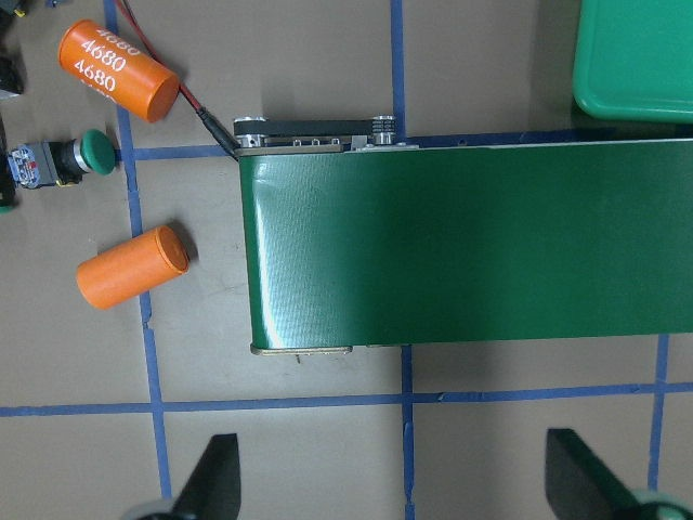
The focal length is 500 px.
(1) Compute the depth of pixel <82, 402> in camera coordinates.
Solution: 19.0 inches or so.
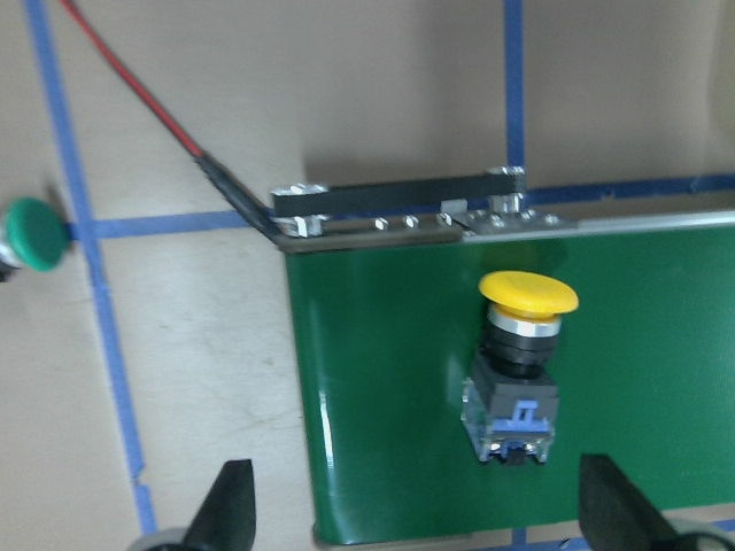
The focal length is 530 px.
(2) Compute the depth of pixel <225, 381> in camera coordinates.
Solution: 12.5 inches or so.
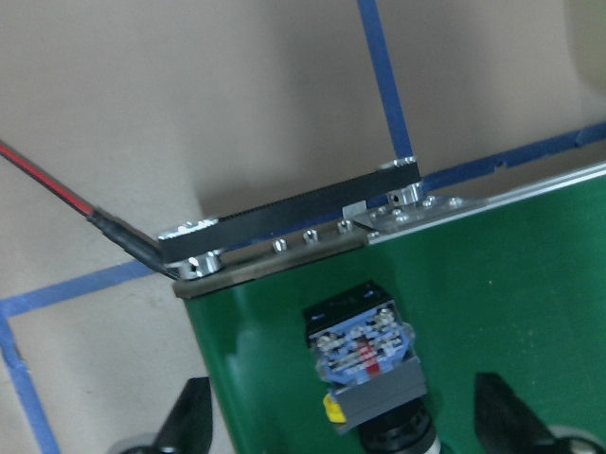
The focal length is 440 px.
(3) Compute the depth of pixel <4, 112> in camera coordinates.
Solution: 8.7 inches or so.
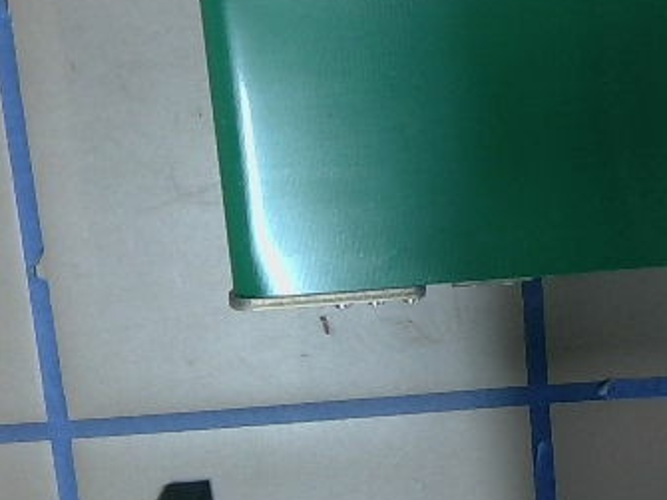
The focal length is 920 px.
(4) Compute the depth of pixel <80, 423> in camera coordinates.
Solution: 19.1 inches or so.
